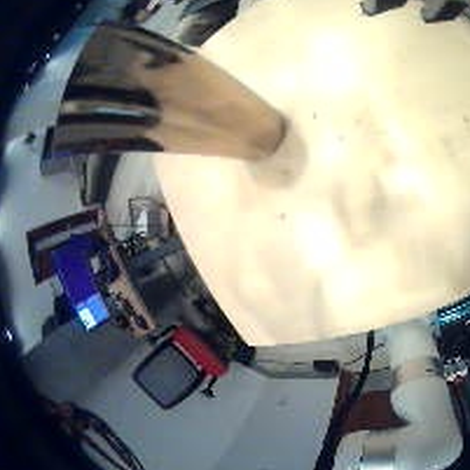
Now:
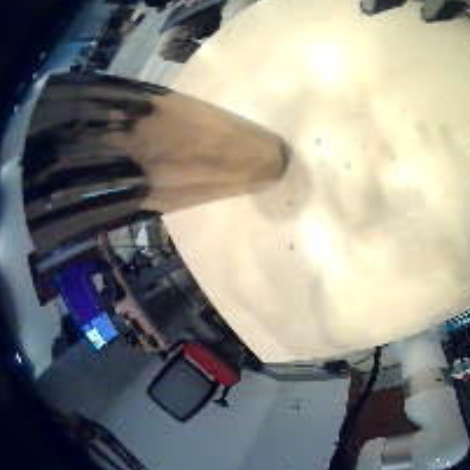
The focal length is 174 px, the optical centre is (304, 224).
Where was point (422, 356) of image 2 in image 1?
[412, 344]
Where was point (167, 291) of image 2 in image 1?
[162, 278]
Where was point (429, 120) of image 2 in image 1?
[424, 104]
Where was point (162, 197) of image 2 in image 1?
[167, 135]
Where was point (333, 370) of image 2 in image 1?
[322, 369]
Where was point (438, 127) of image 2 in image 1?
[433, 111]
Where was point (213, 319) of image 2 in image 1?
[206, 309]
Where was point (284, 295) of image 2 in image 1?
[275, 272]
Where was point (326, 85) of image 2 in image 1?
[328, 69]
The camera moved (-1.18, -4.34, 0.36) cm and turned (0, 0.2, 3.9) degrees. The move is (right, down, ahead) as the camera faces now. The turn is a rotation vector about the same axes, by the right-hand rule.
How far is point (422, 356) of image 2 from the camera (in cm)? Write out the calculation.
In image 1: (412, 344)
Lens distortion: too large to triangulate
Depth ~ 24.0 cm
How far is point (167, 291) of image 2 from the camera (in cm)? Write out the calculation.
In image 1: (162, 278)
Lens distortion: too large to triangulate
Depth ~ 157.3 cm
